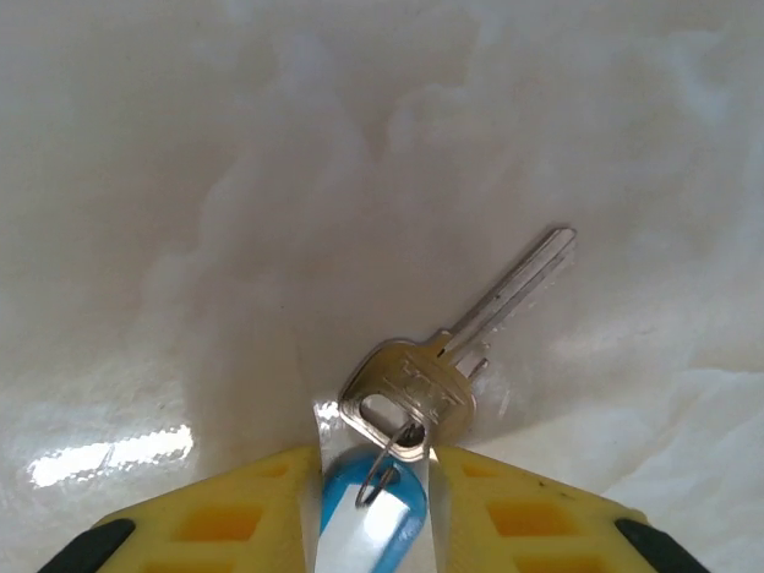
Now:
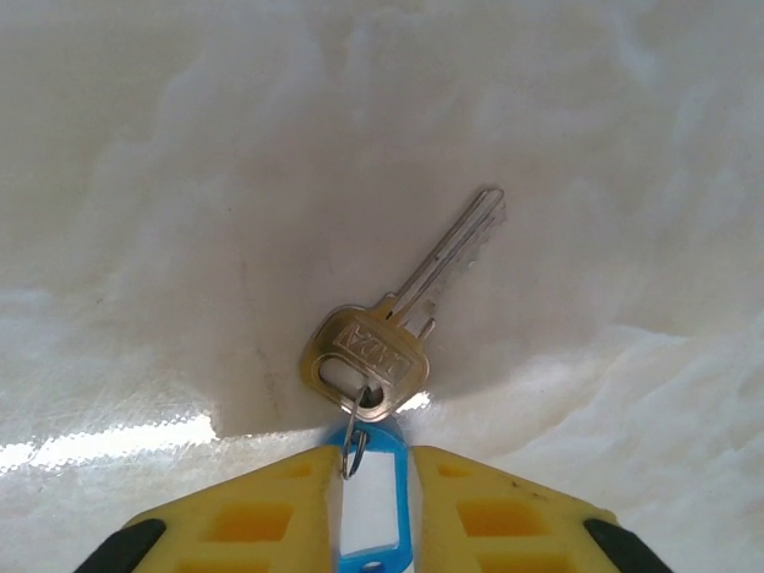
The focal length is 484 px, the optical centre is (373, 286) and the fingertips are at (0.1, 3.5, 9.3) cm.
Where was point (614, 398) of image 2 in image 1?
[691, 440]
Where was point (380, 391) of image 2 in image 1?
[421, 429]
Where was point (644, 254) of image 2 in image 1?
[719, 294]
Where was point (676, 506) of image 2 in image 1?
out of view
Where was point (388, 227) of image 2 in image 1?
[442, 275]
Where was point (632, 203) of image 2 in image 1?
[704, 244]
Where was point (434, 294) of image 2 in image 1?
[489, 334]
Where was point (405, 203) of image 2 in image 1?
[462, 254]
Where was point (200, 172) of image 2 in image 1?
[248, 271]
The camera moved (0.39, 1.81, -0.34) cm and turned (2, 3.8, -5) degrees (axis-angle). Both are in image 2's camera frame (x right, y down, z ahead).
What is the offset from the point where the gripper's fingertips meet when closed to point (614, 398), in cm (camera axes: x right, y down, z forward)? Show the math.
Match in image 1: (691, 440)
Lens distortion: small
With the camera's turn undone = (691, 440) rotated by (-2, -3.8, 5) degrees = (636, 478)
Disparity in y = 478 - 398 = 80 px
Pixels from centre = 478 - 286 = 192 px
Depth = (focal length · move down - pixels from centre · move ahead) / disparity = (484 · 1.81 - 192 · (-0.34)) / 80 = (876.04 - (-65.28)) / 80 = 941.32 / 80 = 11.8 cm
Right of the camera = (x - centre x) · depth / focal length = (614 - 373) · 11.8 / 484 = 5.9 cm
Down from the camera = (y - centre y) · depth / focal length = (398 - 286) · 11.8 / 484 = 2.7 cm
From the fingertips = (right, down, depth) - fingertips = (5.9, 2.7, 11.8) - (0.1, 3.5, 9.3) = (5.8, -0.8, 2.5) cm
If I closed now, would that point be between the fingertips? no
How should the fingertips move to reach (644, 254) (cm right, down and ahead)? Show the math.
Match in image 1: (719, 294)
Lens distortion: small
With the camera's turn undone = (719, 294) rotated by (-2, -3.8, 5) degrees = (671, 338)
Disparity in y = 338 - 254 = 84 px
Pixels from centre = 338 - 286 = 52 px
Depth = (focal length · move down - pixels from centre · move ahead) / disparity = (484 · 1.81 - 52 · (-0.34)) / 84 = (876.04 - (-17.68)) / 84 = 893.72 / 84 = 10.6 cm
Right of the camera = (x - centre x) · depth / focal length = (644 - 373) · 10.6 / 484 = 5.9 cm
Down from the camera = (y - centre y) · depth / focal length = (254 - 286) · 10.6 / 484 = -0.7 cm
From the fingertips = (right, down, depth) - fingertips = (5.9, -0.7, 10.6) - (0.1, 3.5, 9.3) = (5.8, -4.2, 1.3) cm
If I closed now, would that point be between the fingertips? no
